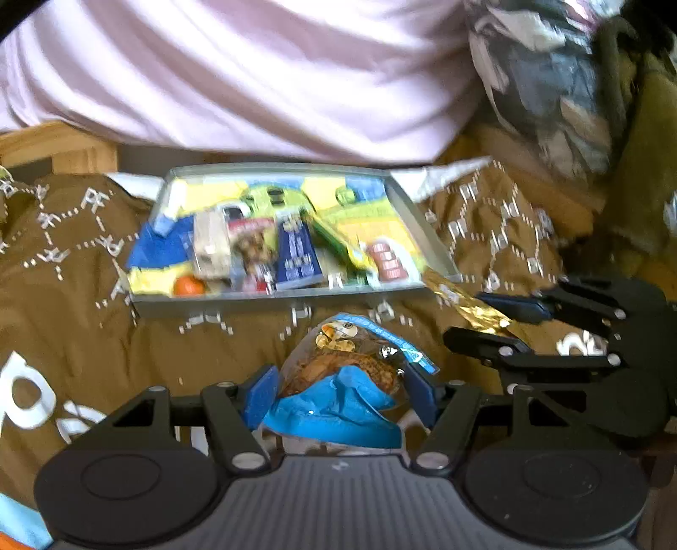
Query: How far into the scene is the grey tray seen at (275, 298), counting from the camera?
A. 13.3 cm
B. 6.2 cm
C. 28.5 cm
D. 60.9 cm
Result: C. 28.5 cm
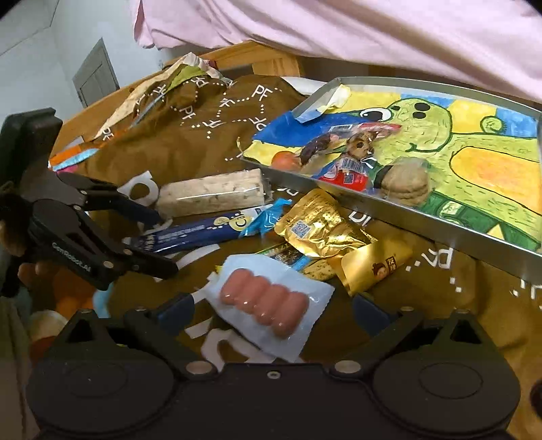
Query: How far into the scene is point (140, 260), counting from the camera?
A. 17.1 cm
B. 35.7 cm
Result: A. 17.1 cm
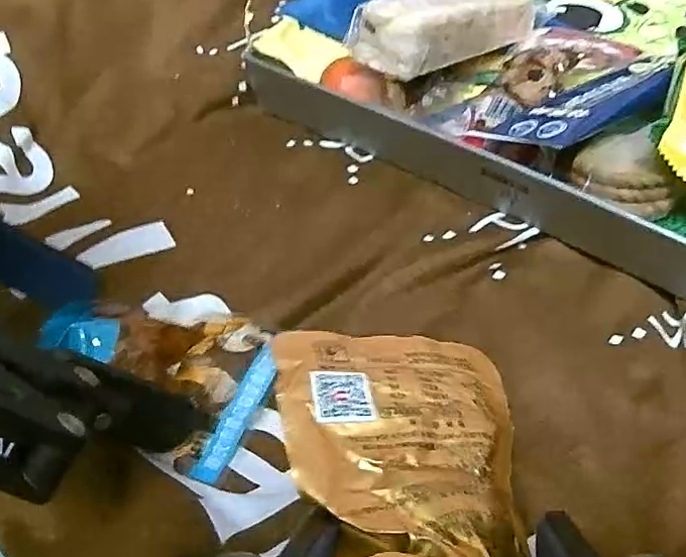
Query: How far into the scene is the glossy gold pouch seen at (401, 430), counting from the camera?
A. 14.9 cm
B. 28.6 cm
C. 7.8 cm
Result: A. 14.9 cm
